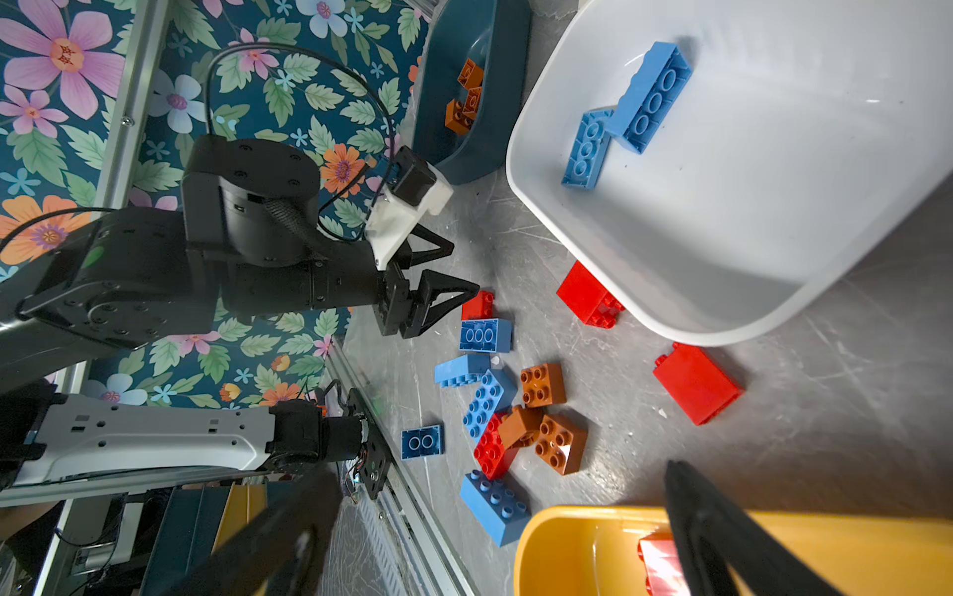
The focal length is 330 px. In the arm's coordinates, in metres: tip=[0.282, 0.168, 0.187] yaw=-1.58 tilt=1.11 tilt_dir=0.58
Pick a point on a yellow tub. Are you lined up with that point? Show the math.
Yellow tub: at (875, 555)
Spot straight below the gripper: (708, 448)
Error right in the image ≈ 0.060 m
Error up in the image ≈ -0.039 m
Image right, in the arm's axes = (cos(yaw), sin(yaw)) = (cos(-1.58), sin(-1.58)) = (-0.009, -1.000)
Image up, in the arm's axes = (-sin(yaw), cos(yaw)) = (1.000, -0.009)
Move = error right · image right + error up · image up = 0.060 · (-0.009, -1.000) + (-0.039) · (1.000, -0.009) = (-0.040, -0.060) m
Target = tip + move = (0.282, 0.168) + (-0.040, -0.060) = (0.242, 0.108) m
Length of the move = √((-0.040)² + (-0.060)²) = 0.072 m
Lined up (within 0.02 m)? 0.072 ≥ 0.02, so no
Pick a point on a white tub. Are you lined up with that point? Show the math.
White tub: at (799, 150)
Spot straight below the gripper: (708, 448)
Error right in the image ≈ 0.085 m
Error up in the image ≈ 0.153 m
Image right, in the arm's axes = (cos(yaw), sin(yaw)) = (cos(-1.58), sin(-1.58)) = (-0.009, -1.000)
Image up, in the arm's axes = (-sin(yaw), cos(yaw)) = (1.000, -0.009)
Move = error right · image right + error up · image up = 0.085 · (-0.009, -1.000) + 0.153 · (1.000, -0.009) = (0.152, -0.086) m
Target = tip + move = (0.282, 0.168) + (0.152, -0.086) = (0.434, 0.082) m
Length of the move = √(0.152² + (-0.086)²) = 0.175 m
Lined up (within 0.02 m)? 0.175 ≥ 0.02, so no
